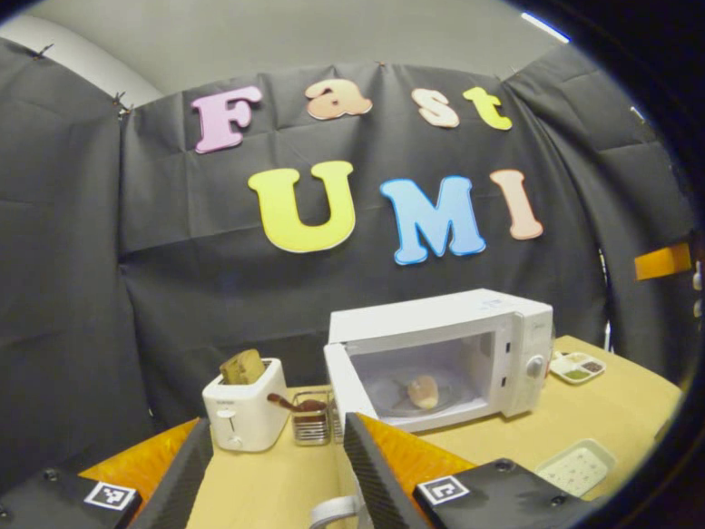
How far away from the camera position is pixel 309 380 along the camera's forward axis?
0.833 meters

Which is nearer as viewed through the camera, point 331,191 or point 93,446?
point 93,446

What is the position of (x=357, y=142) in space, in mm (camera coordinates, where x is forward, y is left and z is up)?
(990, -43, 505)

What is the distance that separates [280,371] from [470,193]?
0.947 metres

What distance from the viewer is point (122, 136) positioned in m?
0.803

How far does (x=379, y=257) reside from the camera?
93.6 centimetres

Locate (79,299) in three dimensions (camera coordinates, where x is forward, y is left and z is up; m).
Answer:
(0.523, 0.730, -0.094)

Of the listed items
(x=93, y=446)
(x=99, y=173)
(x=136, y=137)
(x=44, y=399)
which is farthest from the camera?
(x=136, y=137)

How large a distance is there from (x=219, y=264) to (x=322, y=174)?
484mm

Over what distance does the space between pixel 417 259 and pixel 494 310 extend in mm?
455

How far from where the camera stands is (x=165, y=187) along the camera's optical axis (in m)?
0.831

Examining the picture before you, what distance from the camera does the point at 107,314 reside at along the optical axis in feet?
1.998

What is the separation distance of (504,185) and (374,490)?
124.9cm

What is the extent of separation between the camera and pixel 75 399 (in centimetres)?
41.1

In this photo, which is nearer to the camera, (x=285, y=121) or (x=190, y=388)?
(x=190, y=388)

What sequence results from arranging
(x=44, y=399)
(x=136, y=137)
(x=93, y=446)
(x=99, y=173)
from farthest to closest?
(x=136, y=137), (x=99, y=173), (x=93, y=446), (x=44, y=399)

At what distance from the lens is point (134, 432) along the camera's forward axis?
552 millimetres

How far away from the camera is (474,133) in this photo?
107.4 cm

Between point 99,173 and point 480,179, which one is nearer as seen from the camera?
point 99,173

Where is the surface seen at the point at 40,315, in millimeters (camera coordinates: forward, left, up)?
(387, 750, -124)

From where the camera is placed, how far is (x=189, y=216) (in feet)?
2.728

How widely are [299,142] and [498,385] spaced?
102.0 centimetres

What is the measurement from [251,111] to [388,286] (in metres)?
0.918
